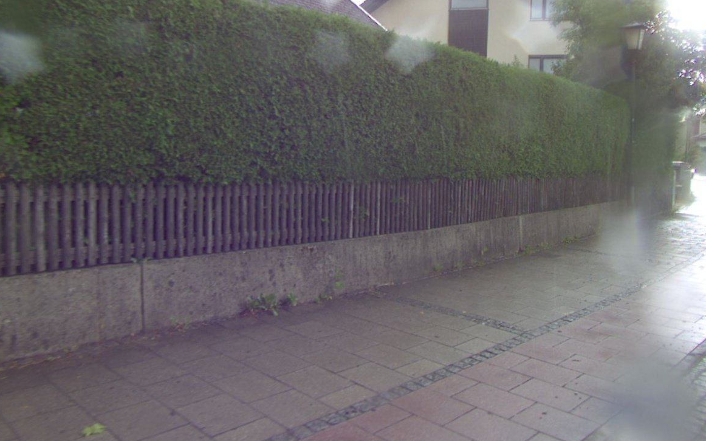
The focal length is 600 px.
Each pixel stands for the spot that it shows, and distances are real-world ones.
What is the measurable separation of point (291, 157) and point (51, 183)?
2.11 metres

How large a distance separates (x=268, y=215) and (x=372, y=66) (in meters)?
1.89

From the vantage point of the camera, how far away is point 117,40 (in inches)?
154

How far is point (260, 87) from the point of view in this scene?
195 inches

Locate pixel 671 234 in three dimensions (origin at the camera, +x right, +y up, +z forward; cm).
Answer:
(574, -22, 1175)

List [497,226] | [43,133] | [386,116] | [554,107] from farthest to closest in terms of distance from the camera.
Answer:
1. [554,107]
2. [497,226]
3. [386,116]
4. [43,133]

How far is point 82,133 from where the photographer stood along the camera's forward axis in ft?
12.6

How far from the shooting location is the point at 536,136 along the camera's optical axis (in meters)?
9.33

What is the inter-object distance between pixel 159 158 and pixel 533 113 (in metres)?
6.40

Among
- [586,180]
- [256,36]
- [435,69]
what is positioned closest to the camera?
[256,36]

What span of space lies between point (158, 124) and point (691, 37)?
51.7ft

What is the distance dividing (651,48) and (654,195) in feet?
12.9

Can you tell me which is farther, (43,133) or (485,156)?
(485,156)

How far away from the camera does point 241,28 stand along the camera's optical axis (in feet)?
15.7

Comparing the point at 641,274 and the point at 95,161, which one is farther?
the point at 641,274

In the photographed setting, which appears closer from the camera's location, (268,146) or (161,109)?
(161,109)

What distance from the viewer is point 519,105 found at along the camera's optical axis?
873 centimetres

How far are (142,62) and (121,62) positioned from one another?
0.16 meters

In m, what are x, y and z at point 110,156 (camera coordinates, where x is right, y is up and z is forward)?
(-1.69, 0.42, 4.03)

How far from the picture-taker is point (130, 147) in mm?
4090

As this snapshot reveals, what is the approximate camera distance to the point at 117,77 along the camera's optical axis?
395 centimetres

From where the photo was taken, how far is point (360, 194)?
6138 mm

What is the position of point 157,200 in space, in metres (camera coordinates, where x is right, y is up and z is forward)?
(-1.47, 0.14, 4.41)
